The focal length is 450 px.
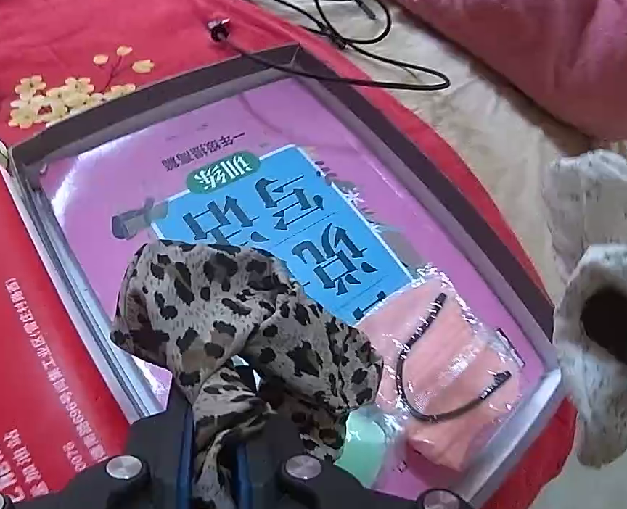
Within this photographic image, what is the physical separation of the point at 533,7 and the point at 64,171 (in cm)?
44.1

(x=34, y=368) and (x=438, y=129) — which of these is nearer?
(x=34, y=368)

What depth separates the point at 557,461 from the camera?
260mm

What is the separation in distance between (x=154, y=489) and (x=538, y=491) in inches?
11.26

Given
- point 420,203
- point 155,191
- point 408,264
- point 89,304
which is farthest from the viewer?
point 420,203

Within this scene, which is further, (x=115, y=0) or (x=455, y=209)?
(x=115, y=0)

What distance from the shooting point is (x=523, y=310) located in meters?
0.269

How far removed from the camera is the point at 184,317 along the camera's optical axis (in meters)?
0.102

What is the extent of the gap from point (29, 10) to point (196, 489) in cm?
45.5

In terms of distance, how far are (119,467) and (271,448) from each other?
0.031 m

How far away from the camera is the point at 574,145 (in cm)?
43.1

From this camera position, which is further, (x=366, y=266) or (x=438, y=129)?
(x=438, y=129)

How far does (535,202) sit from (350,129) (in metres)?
0.177

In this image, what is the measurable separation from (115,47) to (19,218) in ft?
0.793

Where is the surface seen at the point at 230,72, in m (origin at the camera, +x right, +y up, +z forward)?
(-0.055, 0.131, 0.296)

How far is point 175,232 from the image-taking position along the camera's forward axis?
0.242 meters

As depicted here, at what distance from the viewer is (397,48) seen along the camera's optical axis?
0.421m

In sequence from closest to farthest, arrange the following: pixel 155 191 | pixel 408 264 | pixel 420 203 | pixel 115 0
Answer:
1. pixel 155 191
2. pixel 408 264
3. pixel 420 203
4. pixel 115 0

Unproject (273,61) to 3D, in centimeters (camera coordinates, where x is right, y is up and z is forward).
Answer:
(-2.5, 14.4, 31.2)

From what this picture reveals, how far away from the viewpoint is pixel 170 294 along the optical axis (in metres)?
0.104

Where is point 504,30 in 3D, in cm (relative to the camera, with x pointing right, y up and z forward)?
(20.9, 22.6, 38.9)

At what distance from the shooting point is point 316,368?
0.110m

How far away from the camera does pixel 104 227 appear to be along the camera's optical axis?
230 millimetres
